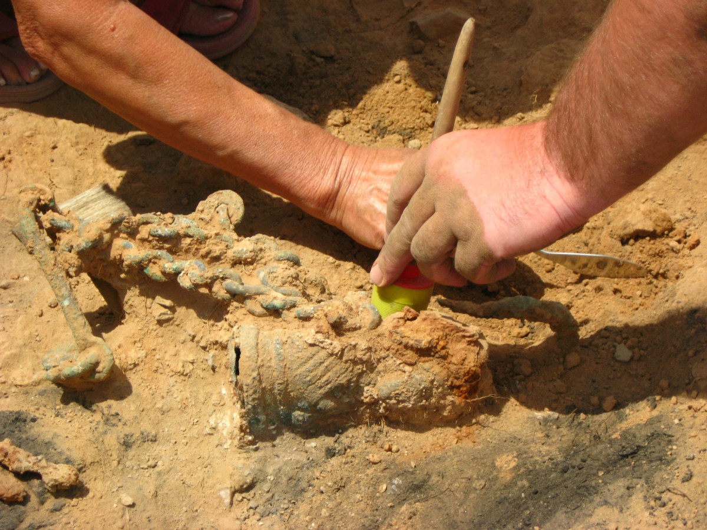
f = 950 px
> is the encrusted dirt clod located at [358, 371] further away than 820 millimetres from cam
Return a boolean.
False
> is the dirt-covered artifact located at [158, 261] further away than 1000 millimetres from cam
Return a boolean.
False
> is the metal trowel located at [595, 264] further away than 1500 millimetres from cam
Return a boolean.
False
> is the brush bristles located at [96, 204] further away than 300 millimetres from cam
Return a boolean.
True
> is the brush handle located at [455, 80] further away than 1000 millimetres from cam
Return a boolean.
False
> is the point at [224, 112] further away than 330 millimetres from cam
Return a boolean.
True
